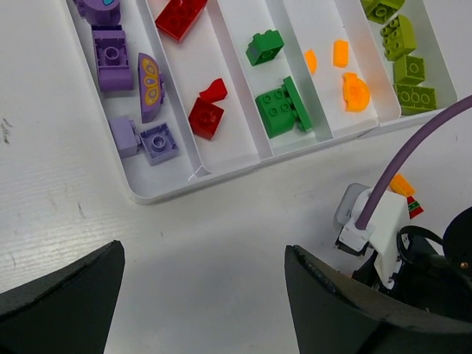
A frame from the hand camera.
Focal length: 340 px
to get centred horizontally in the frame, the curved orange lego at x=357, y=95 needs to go left.
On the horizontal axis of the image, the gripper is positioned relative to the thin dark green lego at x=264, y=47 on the left.
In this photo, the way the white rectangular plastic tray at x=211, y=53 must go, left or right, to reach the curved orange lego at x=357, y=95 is right.
